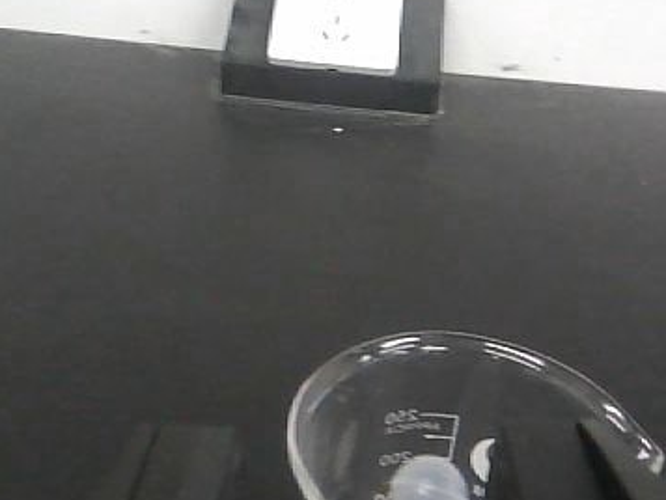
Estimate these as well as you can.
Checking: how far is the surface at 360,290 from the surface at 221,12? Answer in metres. 0.338
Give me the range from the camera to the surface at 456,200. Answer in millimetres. 513
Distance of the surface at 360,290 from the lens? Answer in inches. 16.7
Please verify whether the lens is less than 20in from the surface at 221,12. No
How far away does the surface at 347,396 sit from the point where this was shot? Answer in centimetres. 21.4
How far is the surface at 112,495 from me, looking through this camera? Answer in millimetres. 98
